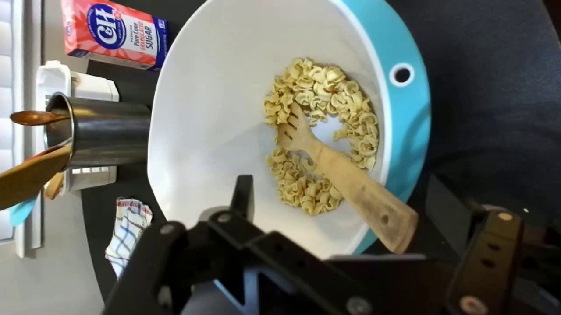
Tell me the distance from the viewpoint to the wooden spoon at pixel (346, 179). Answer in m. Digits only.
0.244

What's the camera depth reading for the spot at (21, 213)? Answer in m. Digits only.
0.517

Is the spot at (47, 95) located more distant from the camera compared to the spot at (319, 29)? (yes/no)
yes

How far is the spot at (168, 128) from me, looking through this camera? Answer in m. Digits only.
0.401

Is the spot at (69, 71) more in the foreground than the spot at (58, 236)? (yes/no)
yes

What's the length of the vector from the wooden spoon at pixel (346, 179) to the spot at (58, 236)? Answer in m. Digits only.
1.008

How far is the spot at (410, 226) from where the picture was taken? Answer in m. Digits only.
0.174

